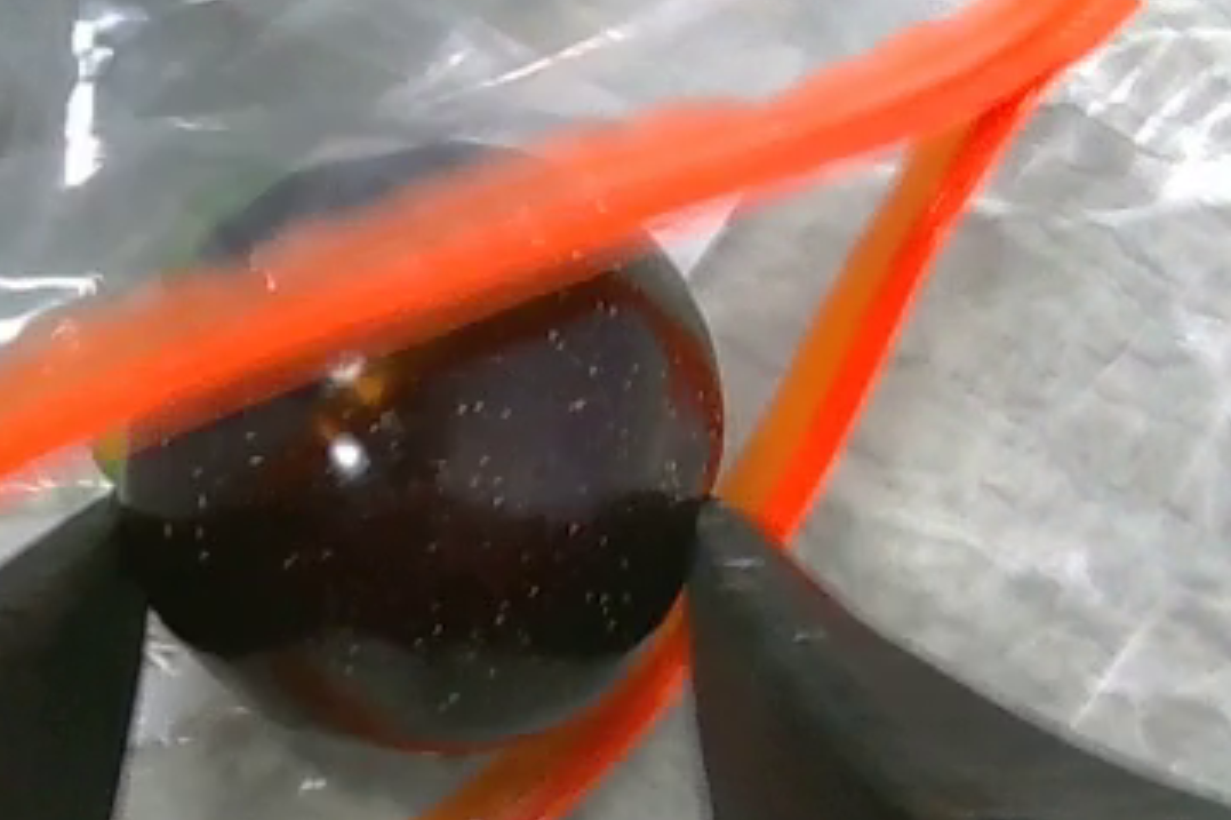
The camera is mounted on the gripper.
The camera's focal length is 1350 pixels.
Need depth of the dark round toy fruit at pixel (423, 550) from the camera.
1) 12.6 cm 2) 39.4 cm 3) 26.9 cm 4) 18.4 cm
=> 1) 12.6 cm
